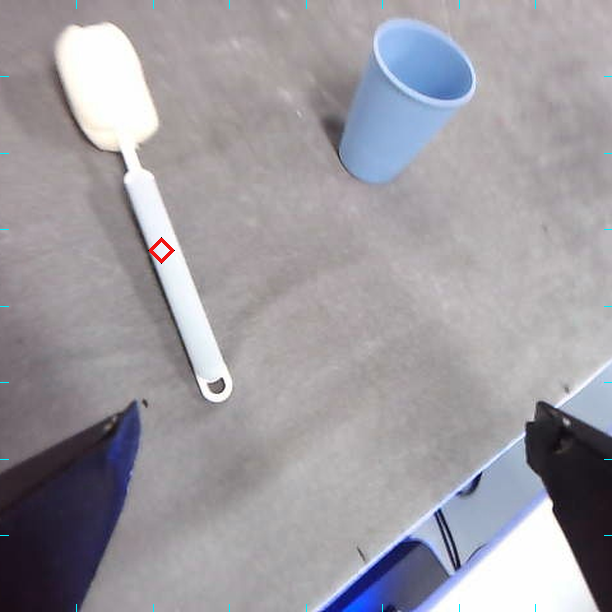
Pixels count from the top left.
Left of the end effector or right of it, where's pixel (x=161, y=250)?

left

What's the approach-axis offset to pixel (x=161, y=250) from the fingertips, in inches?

9.8

